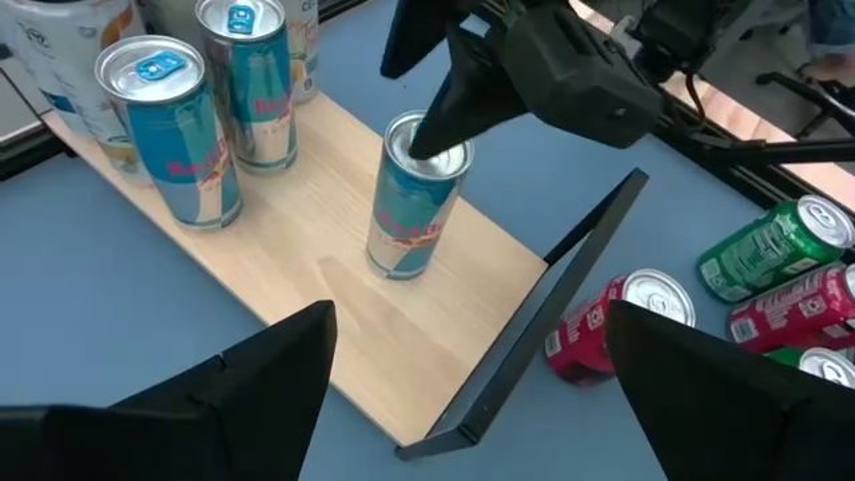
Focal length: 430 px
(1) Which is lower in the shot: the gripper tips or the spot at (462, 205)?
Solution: the gripper tips
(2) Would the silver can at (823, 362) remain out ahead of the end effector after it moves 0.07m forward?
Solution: yep
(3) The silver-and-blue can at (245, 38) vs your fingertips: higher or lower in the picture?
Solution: higher
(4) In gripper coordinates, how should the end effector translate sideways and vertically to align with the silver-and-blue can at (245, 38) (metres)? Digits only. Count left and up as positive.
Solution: [0.122, 0.084]
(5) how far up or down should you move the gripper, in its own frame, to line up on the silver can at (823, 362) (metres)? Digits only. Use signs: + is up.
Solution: -0.125
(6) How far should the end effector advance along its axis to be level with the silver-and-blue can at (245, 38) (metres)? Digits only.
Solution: 0.187
